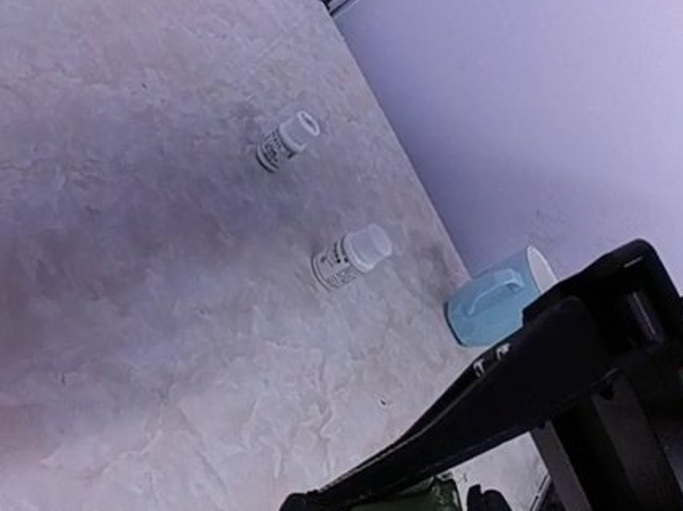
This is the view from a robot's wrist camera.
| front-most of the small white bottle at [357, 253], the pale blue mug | The small white bottle. |
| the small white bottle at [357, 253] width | 32 mm. |
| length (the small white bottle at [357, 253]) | 65 mm. |
